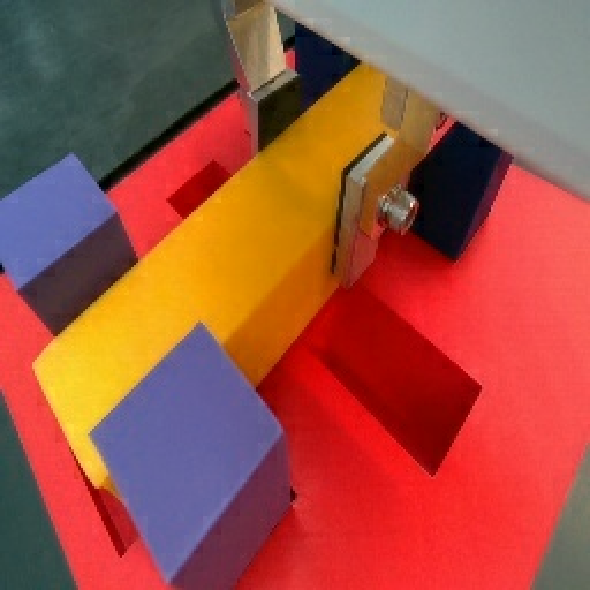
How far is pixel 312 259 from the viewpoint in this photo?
4.70 inches

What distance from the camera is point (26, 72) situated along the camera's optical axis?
26.9 cm

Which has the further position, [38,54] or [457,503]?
[38,54]

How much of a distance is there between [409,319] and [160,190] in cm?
14.3

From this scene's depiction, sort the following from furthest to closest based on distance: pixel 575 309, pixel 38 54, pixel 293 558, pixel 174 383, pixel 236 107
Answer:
pixel 38 54
pixel 236 107
pixel 575 309
pixel 293 558
pixel 174 383

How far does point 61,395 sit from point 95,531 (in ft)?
0.16

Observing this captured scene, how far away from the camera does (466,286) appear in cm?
15.3

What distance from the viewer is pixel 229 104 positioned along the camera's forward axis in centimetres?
23.5

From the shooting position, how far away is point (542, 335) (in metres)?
0.14

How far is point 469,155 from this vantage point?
130 millimetres

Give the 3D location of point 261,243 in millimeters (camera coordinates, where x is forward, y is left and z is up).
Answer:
(115, 8, 13)

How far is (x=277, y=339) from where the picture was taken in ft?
0.41

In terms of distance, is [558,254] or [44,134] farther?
[44,134]

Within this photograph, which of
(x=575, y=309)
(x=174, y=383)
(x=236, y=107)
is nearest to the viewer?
(x=174, y=383)

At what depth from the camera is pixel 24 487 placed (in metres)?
0.19

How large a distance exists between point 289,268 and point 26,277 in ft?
0.25

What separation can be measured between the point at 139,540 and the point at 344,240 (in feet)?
0.33

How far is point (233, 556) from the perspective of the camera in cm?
9.5

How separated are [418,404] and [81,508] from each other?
141 millimetres

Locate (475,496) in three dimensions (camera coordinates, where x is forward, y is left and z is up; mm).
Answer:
(116, -61, -48)

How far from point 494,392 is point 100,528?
0.14 metres

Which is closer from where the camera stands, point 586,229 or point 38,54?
point 586,229

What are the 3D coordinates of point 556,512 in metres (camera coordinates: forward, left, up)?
(0.112, -0.084, -0.050)
